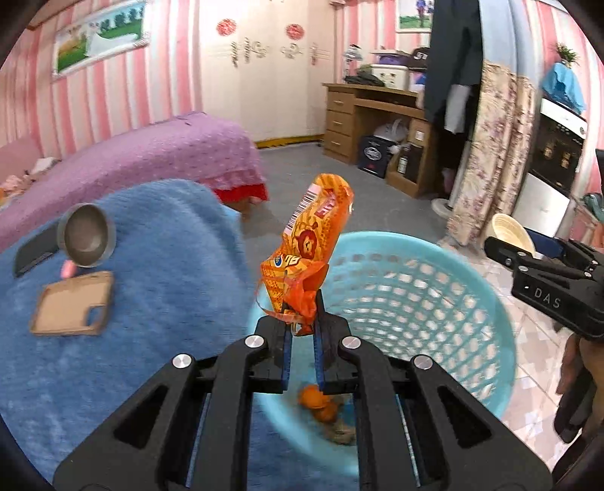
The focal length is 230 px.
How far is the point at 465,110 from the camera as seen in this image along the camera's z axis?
2.929 ft

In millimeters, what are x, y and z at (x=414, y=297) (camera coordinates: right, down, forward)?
(150, 76, 280)

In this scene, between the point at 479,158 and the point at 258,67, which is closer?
the point at 479,158

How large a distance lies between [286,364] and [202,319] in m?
0.129

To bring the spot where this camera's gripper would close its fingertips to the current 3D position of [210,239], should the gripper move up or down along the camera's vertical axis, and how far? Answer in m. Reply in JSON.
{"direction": "up", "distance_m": 0.036}

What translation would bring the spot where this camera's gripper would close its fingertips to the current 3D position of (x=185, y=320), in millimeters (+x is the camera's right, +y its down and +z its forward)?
(-96, 31, 38)

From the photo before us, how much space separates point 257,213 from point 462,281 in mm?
1162

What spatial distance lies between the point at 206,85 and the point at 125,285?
2.265 m

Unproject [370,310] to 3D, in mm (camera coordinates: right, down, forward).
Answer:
(100, 101, 320)

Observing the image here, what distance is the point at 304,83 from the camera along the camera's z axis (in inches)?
86.18

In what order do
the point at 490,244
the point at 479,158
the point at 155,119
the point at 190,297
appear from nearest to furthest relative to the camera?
the point at 490,244
the point at 190,297
the point at 479,158
the point at 155,119

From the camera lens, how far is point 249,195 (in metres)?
1.073

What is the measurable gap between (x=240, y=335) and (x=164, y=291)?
0.279ft

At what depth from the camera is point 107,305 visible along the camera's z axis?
0.527 feet

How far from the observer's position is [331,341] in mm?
82

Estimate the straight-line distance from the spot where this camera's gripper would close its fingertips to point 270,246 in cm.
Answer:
92.7

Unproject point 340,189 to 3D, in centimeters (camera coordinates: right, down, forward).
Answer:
(1.6, -2.1, 9.6)

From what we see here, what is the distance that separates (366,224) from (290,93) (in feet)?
6.124

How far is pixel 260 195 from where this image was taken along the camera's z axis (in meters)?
1.087

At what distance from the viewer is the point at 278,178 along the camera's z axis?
1.704m

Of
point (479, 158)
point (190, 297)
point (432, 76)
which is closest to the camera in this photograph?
point (190, 297)

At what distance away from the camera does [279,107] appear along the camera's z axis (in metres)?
2.230

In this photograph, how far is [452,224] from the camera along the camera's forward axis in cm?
100.6

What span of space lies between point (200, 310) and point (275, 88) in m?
2.527

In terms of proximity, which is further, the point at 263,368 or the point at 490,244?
the point at 490,244

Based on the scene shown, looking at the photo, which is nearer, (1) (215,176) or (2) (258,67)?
(1) (215,176)

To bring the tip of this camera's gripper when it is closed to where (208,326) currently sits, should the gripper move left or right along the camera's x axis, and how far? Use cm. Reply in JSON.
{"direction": "left", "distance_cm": 7.6}
